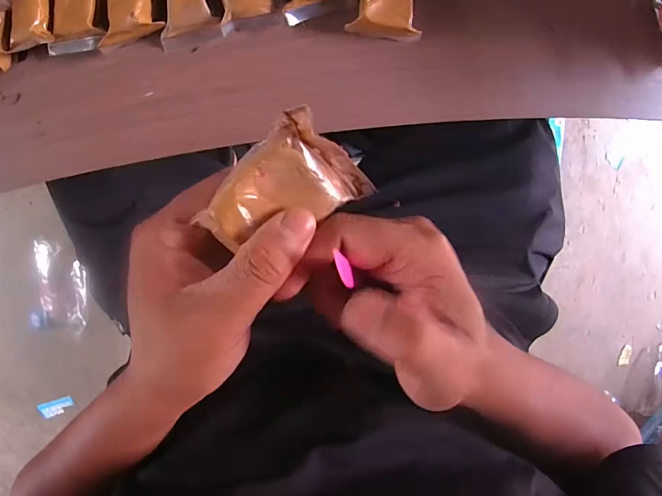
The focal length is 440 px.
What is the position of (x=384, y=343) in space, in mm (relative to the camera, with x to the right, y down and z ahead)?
(22, 37, 171)

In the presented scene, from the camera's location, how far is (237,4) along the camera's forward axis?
10.45 inches

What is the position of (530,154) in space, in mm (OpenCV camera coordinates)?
(206, -90, 401)

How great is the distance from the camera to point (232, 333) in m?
0.186

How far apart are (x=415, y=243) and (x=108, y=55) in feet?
0.881

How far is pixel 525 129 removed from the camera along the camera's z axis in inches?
16.07

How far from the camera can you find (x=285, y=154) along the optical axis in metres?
0.184

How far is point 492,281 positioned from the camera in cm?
41.1

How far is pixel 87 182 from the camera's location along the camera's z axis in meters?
0.398

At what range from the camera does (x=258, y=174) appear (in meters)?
0.185

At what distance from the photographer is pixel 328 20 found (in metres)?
0.288

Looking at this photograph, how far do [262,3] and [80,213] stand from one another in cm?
30.1

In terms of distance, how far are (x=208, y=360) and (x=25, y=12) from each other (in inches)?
12.02

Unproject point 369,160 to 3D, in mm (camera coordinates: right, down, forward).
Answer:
(42, -89, 448)

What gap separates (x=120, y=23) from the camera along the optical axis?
0.849 feet
